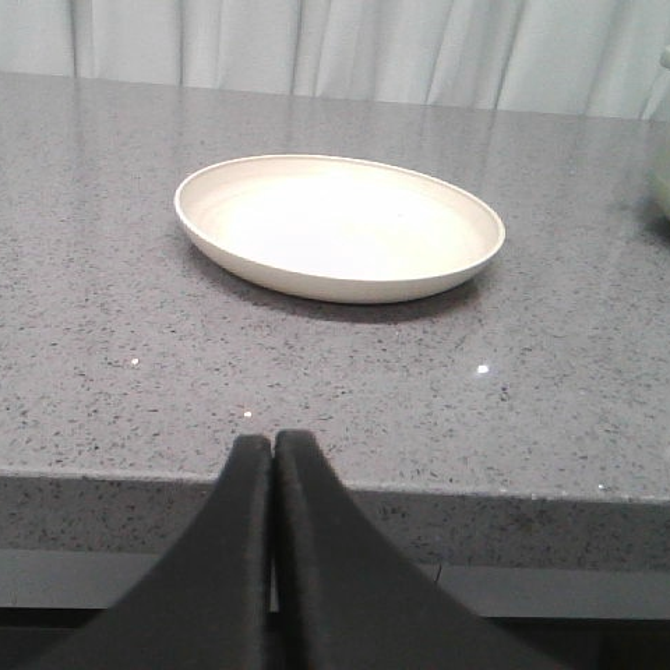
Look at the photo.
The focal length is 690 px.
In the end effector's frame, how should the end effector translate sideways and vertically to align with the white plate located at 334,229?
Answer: right by 0.048m, then down by 0.047m
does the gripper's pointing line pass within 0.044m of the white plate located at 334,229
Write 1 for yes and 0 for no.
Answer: 0
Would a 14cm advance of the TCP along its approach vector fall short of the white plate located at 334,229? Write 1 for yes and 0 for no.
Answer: 1
